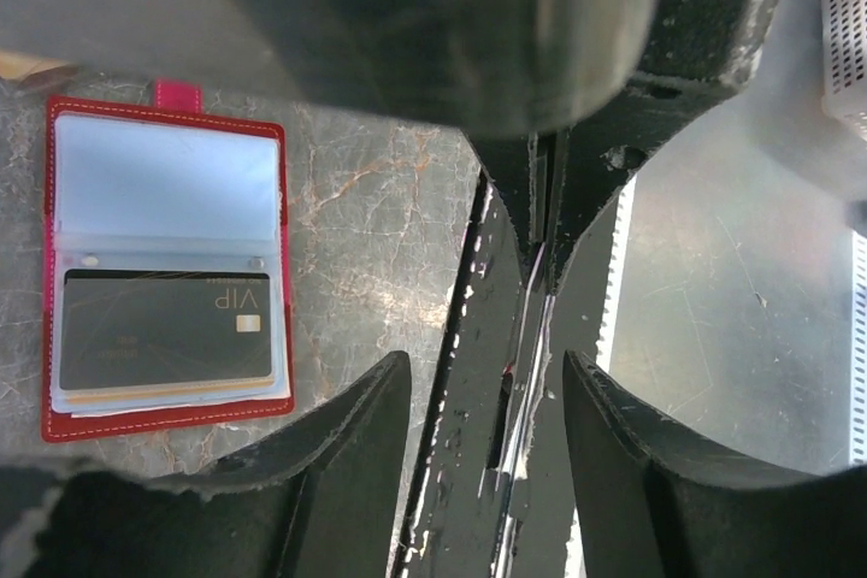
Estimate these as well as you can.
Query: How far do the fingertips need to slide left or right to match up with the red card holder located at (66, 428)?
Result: 0.184 m left
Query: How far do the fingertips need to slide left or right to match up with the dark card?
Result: 0.153 m left
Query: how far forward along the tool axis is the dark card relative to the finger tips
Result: about 0.063 m
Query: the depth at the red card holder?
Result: about 0.226 m
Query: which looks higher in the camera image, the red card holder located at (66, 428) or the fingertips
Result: the fingertips
